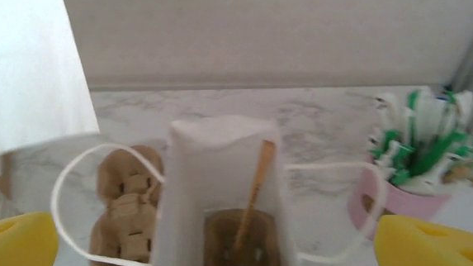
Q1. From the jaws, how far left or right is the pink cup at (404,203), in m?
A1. 0.228 metres to the right, more or less.

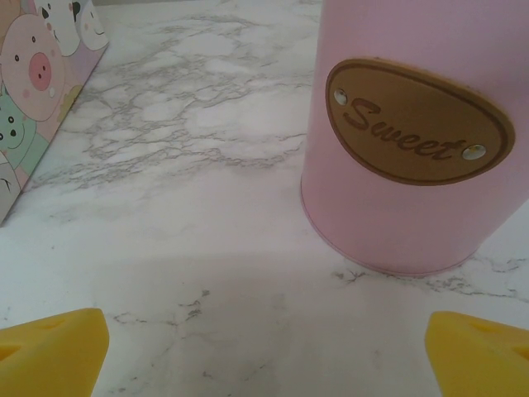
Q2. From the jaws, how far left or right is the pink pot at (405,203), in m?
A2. 0.050 metres to the right, more or less.

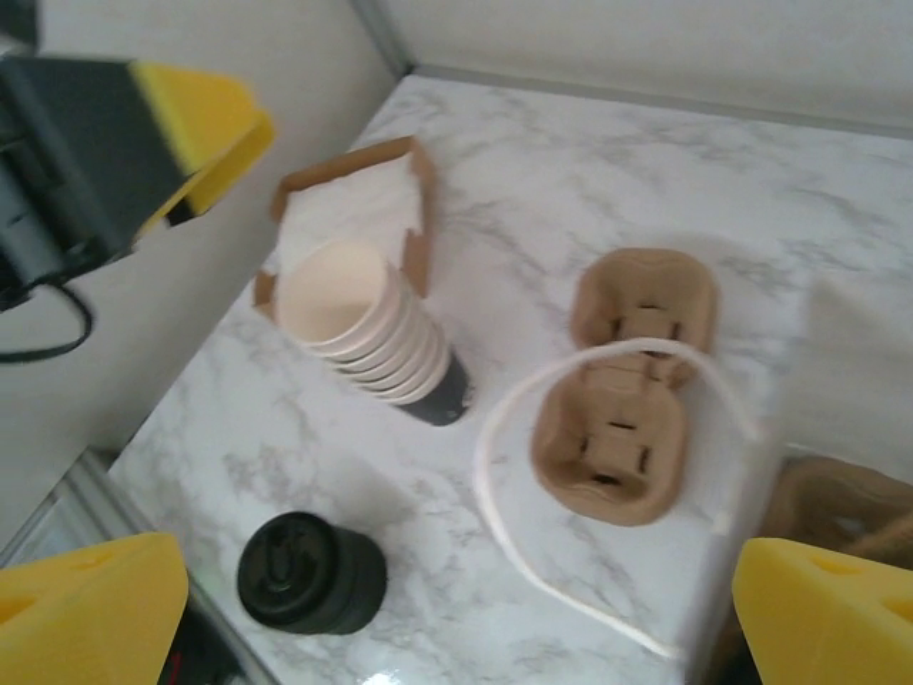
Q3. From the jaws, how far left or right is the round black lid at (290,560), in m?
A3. 0.131 metres to the left, more or less.

